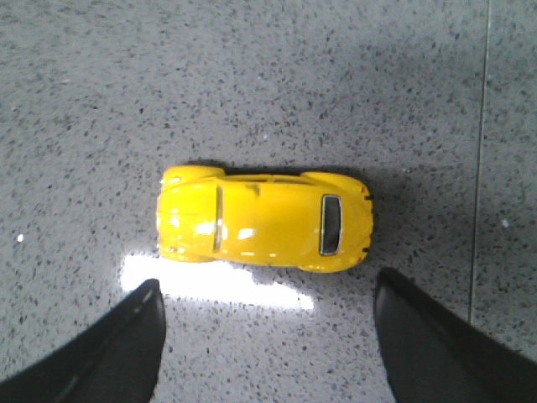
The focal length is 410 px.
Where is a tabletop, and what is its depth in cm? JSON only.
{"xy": [480, 168], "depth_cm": 20.2}
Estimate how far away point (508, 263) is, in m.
0.20
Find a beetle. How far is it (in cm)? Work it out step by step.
Pixel: (264, 229)
Edge pixels: (157, 210), (372, 225)
Size in pixels = sqrt((372 - 157)^2 + (225 - 210)^2) = 216 px
Actual size: about 10.1 cm
Depth = focal length * actual size / size in pixels = 410 * 10.1 / 216 = 19.2 cm
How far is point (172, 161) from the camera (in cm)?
22.2
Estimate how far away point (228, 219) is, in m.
0.18
